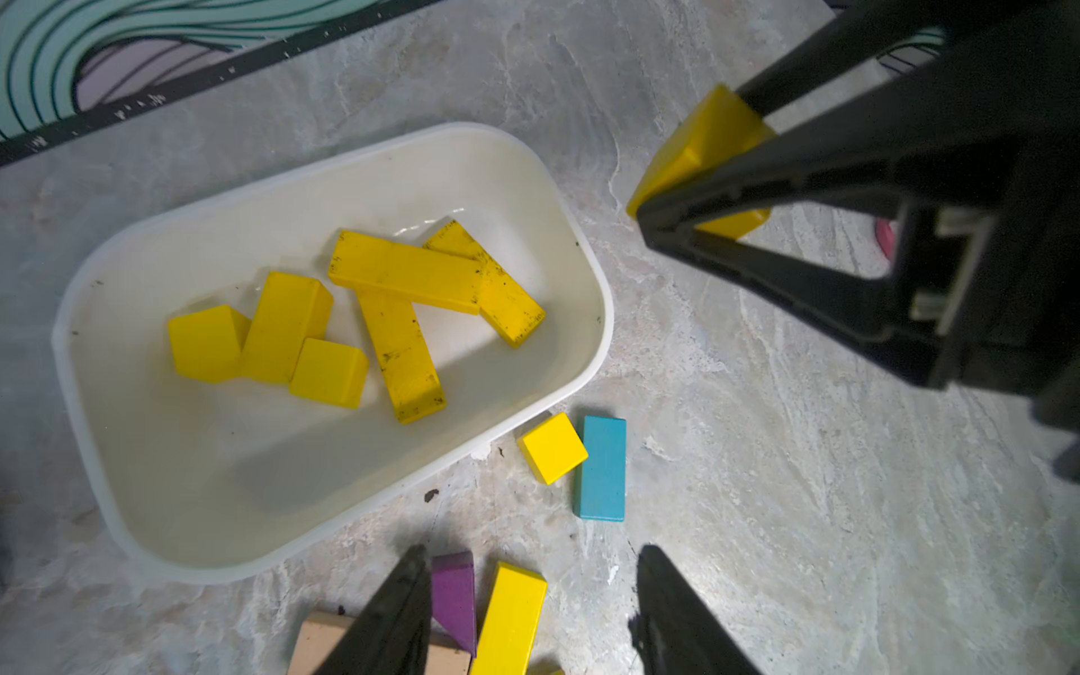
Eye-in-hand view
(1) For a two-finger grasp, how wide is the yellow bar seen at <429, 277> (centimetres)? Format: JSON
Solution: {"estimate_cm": 3}
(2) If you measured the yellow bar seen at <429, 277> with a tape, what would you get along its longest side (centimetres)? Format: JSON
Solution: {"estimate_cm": 9}
